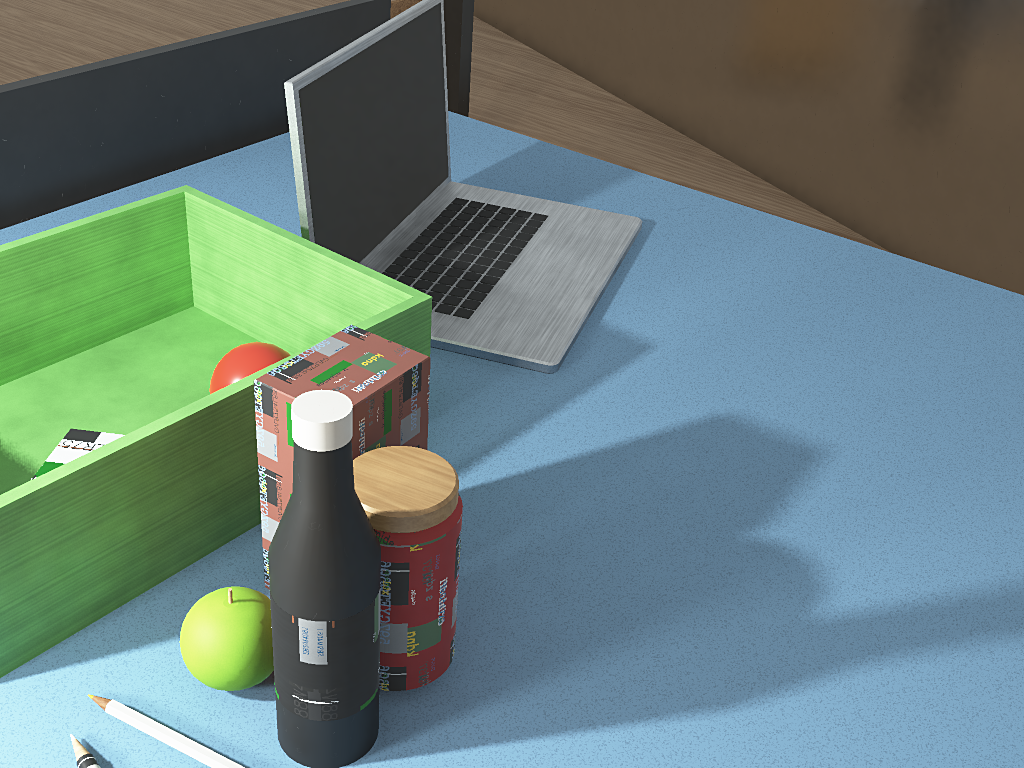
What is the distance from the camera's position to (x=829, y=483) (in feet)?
3.158

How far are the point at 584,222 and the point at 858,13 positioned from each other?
2.086m

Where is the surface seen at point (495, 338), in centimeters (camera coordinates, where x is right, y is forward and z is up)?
(-1.5, 110.1, 4.2)

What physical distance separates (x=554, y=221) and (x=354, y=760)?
768mm

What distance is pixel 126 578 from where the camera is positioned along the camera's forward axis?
2.570 ft

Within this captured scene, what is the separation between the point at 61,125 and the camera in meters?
1.296

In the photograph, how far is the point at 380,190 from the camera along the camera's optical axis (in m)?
1.219

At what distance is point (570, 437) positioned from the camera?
0.993 meters

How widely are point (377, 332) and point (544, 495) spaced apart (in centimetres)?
18.0

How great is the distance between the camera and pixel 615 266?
1.250 m

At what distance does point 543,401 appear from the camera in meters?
1.038

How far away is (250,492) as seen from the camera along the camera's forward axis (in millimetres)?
849

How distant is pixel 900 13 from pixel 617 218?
1971 mm

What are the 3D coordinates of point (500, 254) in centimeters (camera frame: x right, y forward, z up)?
(-1.2, 125.2, 13.6)

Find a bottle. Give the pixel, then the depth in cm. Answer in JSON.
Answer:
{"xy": [325, 595], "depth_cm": 61.8}

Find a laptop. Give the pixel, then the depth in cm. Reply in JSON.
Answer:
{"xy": [433, 225], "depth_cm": 130.0}

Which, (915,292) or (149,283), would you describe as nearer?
(149,283)

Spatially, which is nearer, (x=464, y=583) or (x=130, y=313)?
(x=464, y=583)

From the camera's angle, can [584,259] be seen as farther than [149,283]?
Yes
